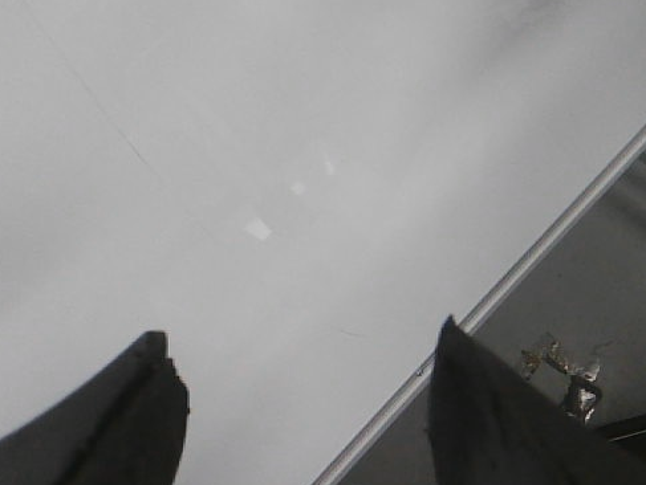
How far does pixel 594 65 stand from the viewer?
388 millimetres

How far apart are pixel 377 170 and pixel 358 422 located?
16.3 cm

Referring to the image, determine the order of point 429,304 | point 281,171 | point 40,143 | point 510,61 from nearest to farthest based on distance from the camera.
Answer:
point 40,143
point 281,171
point 510,61
point 429,304

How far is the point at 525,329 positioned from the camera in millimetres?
1034

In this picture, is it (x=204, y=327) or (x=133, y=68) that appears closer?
(x=133, y=68)

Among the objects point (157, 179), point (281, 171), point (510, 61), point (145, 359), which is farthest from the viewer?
point (510, 61)

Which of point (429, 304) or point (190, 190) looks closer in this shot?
point (190, 190)

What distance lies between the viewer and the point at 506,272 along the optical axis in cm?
42.6

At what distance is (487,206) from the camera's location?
389 mm

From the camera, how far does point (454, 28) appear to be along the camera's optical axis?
0.322m

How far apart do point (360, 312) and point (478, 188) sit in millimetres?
98

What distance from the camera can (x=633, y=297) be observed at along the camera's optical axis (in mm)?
1047

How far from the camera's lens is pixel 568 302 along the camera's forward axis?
41.12 inches

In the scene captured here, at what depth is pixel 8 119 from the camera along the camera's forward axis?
9.13 inches

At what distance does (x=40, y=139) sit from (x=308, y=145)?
11.8cm

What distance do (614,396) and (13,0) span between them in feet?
3.304

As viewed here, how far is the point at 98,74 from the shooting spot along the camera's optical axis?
0.801 feet

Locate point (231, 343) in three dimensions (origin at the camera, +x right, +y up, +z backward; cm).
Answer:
(-4.6, -5.1, -32.6)

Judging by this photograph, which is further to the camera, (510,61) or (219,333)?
(510,61)

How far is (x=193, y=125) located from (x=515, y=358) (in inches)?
33.93

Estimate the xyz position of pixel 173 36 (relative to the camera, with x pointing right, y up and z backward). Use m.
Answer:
(-0.058, 0.080, -0.254)

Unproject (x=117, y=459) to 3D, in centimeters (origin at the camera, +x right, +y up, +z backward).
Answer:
(-2.5, -2.7, -8.0)

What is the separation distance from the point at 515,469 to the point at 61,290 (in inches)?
9.00
